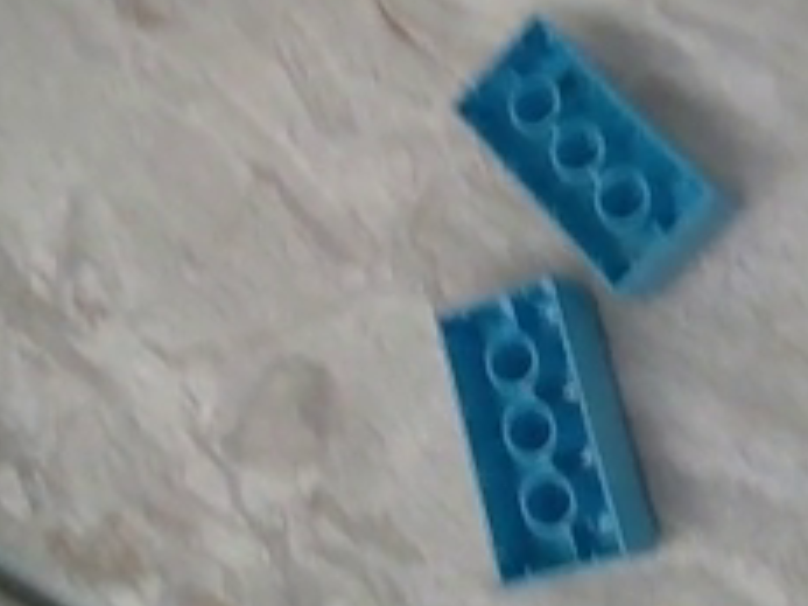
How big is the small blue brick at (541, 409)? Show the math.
Real size ≈ 6.2 cm
Edges: (512, 290), (580, 566)
Size in the image = sqrt((580 - 512)^2 + (566 - 290)^2) = 284 px
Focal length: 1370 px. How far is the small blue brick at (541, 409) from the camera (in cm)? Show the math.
Depth = focal length * real size / size in the image = 1370 * 6.2 / 284 = 29.9 cm
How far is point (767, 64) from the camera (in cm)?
31.7
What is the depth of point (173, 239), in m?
0.400
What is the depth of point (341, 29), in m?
0.384
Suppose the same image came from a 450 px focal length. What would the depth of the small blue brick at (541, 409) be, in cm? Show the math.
Depth = focal length * real size / size in the image = 450 * 6.2 / 284 = 9.8 cm
